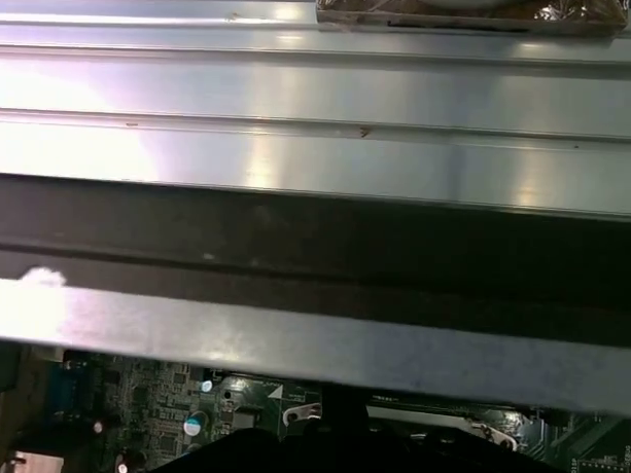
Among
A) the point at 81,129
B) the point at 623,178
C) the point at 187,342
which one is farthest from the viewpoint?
the point at 81,129

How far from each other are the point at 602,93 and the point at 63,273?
0.260m

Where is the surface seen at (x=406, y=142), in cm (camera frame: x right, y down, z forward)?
(5.0, -5.1, 22.4)

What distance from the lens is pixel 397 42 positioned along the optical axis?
22.7cm

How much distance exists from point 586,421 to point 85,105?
0.989 feet

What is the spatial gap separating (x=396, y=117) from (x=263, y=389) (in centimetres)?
15.7

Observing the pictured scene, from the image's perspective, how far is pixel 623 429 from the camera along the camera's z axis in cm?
17.2

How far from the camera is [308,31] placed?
0.233 meters

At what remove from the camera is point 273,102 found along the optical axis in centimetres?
23.1

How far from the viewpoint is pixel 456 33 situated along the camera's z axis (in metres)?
0.225

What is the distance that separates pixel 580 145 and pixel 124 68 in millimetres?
258

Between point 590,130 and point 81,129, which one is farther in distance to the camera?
point 81,129

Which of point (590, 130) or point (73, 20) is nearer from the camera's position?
point (590, 130)

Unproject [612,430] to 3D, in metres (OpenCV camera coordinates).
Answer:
(0.129, 0.084, 0.173)

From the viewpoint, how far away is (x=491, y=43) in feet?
0.730

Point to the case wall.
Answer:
[299,239]

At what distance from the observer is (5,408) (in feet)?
0.551

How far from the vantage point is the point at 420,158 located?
0.222m
